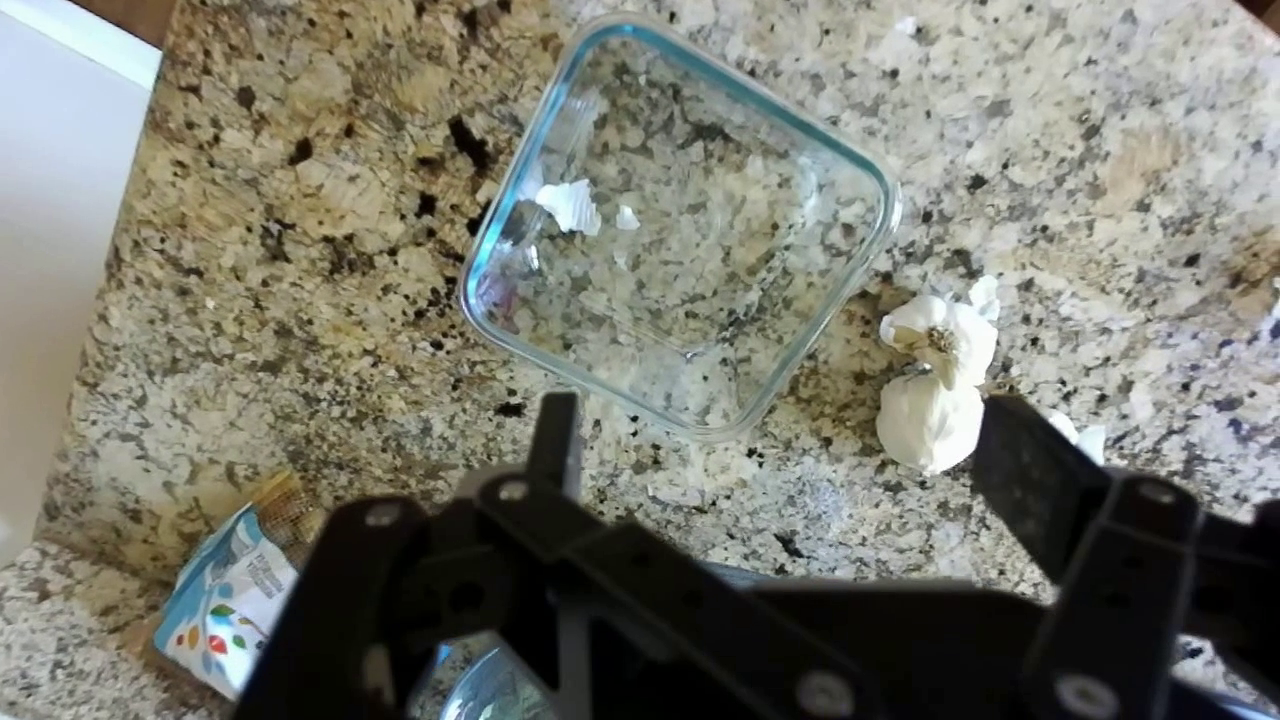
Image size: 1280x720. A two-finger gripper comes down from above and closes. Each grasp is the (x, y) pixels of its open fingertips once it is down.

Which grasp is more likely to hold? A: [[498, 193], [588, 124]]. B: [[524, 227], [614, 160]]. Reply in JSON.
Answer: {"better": "B", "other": "slips"}

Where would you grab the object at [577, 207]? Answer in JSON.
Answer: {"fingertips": [[538, 244], [600, 150]]}

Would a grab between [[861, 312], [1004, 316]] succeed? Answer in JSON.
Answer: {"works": true}

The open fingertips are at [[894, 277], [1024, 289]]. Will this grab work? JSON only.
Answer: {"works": false, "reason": "slips"}

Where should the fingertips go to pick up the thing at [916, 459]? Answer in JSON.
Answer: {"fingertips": [[867, 368], [1003, 365]]}

